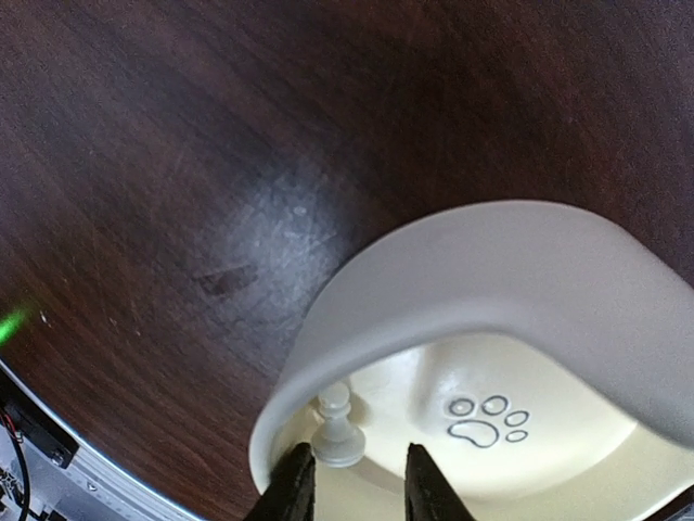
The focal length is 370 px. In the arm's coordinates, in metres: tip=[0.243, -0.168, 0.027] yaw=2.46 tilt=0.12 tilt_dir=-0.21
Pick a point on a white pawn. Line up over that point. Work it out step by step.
White pawn: at (338, 442)
Going straight down, the gripper lands at: (361, 460)
Gap right in the picture: about -0.006 m
Gap up in the picture: about 0.008 m
Picture right, in the arm's axes = (cos(yaw), sin(yaw)) = (cos(2.46), sin(2.46)) = (-0.777, 0.630)
Picture up, in the arm's axes = (-sin(yaw), cos(yaw)) = (-0.630, -0.777)
Move = gap right * picture right + gap up * picture up = -0.006 * (-0.777, 0.630) + 0.008 * (-0.630, -0.777) = (0.000, -0.010) m
New position = tip + move = (0.243, -0.168) + (0.000, -0.010) = (0.243, -0.178) m
Length of the move = sqrt(0.000^2 + (-0.010)^2) = 0.010 m
Lined up already (within 0.02 m)? 0.010 < 0.02, so yes
